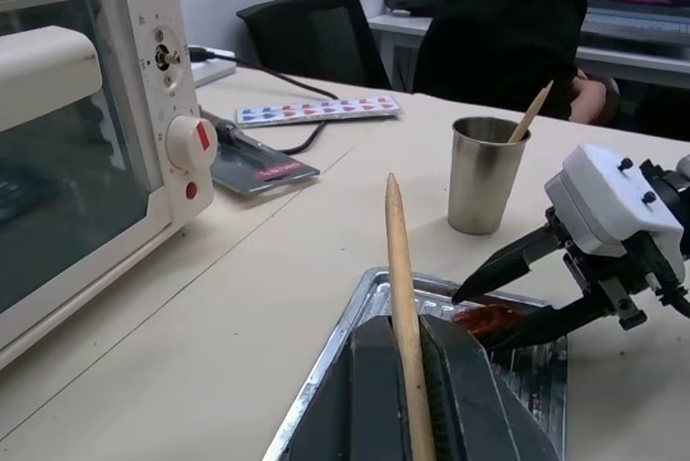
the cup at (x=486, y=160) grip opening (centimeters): 5
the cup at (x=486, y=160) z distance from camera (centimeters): 41
